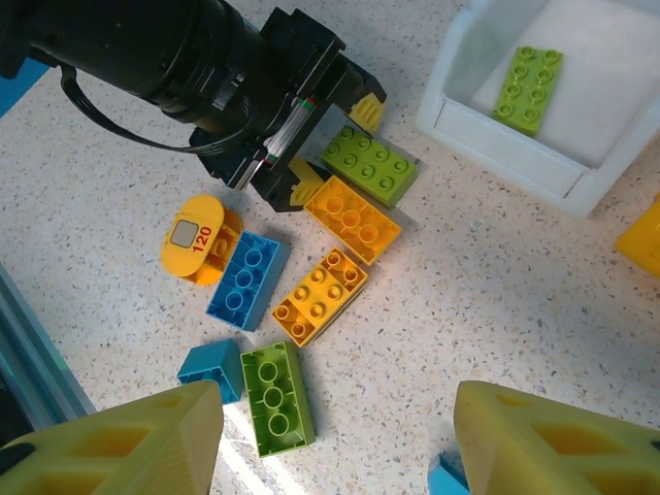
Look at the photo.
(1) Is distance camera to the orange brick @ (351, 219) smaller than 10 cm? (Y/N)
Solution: N
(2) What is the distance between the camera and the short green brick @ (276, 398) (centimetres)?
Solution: around 25.4 cm
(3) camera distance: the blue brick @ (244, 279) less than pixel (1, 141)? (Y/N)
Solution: Y
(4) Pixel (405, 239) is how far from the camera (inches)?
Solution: around 11.0 in
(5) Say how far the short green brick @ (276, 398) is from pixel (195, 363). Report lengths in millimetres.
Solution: around 59 mm
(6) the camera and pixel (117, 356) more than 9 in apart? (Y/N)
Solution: Y
